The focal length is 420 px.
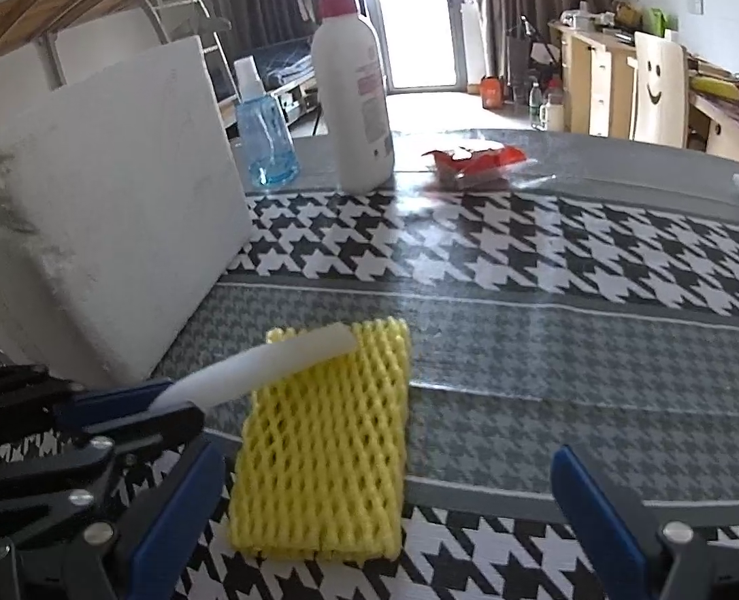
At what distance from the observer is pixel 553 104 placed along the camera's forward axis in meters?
2.267

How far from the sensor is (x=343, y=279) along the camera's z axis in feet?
0.816

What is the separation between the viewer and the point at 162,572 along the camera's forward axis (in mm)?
65

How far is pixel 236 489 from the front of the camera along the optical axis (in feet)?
0.472

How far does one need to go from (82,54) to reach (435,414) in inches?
122.04

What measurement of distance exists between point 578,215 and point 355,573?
0.260 m

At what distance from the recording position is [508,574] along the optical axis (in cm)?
11.1

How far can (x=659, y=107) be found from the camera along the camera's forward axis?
0.775 metres

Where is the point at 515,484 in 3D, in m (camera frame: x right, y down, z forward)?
(0.054, 0.068, 0.136)

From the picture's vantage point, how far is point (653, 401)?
147mm

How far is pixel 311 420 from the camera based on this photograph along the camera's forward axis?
162 mm

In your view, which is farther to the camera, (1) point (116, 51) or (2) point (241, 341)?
(1) point (116, 51)

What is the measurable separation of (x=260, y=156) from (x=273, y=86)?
9.281 feet

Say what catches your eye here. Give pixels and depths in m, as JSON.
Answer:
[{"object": "white pump bottle", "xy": [352, 96], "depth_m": 0.284}, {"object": "strip", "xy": [277, 362], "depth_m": 0.168}, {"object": "sleeve", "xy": [325, 443], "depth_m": 0.154}, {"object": "blue spray bottle", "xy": [264, 130], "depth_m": 0.357}, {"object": "red snack packet", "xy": [475, 161], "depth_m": 0.299}]

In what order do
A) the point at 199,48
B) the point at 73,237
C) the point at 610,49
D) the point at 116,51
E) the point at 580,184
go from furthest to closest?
the point at 116,51 > the point at 610,49 > the point at 580,184 > the point at 199,48 > the point at 73,237

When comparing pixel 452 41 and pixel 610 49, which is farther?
pixel 452 41

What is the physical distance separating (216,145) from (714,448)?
12.80 inches

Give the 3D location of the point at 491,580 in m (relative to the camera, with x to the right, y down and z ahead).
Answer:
(0.040, 0.092, 0.111)
